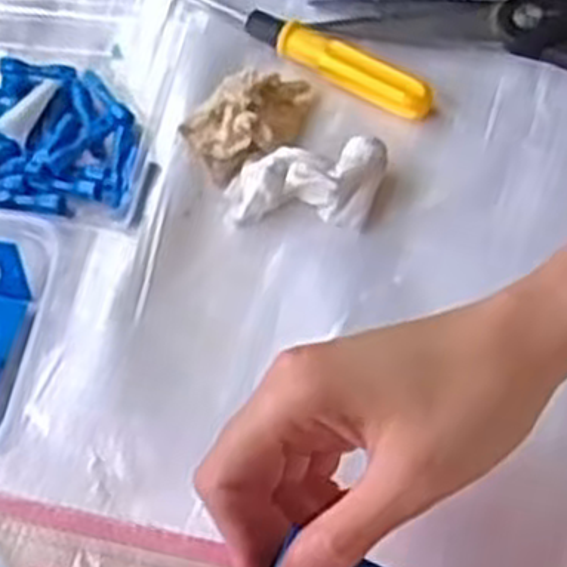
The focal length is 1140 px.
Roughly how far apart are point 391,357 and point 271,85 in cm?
22.3

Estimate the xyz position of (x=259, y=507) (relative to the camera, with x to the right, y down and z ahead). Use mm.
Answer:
(-8, 74, 374)

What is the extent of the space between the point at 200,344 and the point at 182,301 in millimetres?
24

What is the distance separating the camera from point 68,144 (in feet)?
1.840

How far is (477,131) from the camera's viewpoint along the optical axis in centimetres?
54.3

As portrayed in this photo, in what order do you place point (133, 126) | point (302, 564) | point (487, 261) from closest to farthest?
point (302, 564) → point (487, 261) → point (133, 126)

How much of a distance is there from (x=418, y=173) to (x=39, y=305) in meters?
0.182

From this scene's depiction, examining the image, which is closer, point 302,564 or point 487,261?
point 302,564

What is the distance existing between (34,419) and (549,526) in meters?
0.223

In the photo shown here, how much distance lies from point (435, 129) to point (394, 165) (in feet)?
0.094

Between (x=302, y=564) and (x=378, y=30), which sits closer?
(x=302, y=564)

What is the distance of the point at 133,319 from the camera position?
52.1 centimetres

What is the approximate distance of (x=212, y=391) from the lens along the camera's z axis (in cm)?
49.5

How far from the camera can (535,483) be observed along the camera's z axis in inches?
17.77

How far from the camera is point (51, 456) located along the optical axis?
488 mm

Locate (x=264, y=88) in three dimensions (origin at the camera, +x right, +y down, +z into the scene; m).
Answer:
(-0.008, -0.090, 0.549)

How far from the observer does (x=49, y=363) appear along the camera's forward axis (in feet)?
1.684

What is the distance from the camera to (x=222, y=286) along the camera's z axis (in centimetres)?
52.2

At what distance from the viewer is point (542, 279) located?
1.242 feet

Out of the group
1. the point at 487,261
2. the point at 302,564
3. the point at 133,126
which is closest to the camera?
the point at 302,564

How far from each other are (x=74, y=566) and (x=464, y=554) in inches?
6.17

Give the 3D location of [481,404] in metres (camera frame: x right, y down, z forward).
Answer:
(0.063, 0.038, 0.357)

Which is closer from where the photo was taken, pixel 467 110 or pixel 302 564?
pixel 302 564
